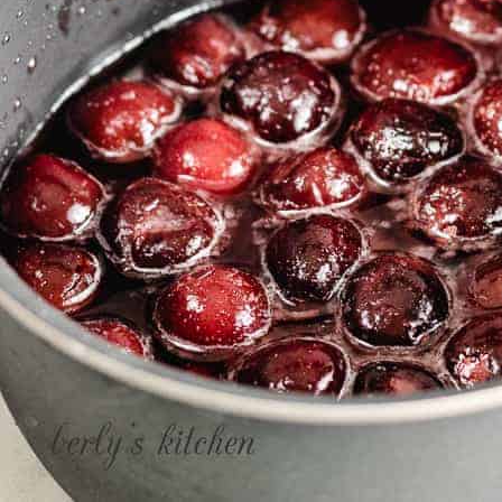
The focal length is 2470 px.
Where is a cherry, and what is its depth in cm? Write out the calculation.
Position in the image: (414, 67)
Edges: (352, 65), (477, 68)
Size in pixels = sqrt((477 - 352)**2 + (68 - 65)**2) = 125 px
True size ~ 2.5 cm
Depth = focal length * true size / size in pixels = 2470 * 2.5 / 125 = 49.4 cm
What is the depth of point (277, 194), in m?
0.47
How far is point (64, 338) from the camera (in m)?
0.38
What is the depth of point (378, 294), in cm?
43.7
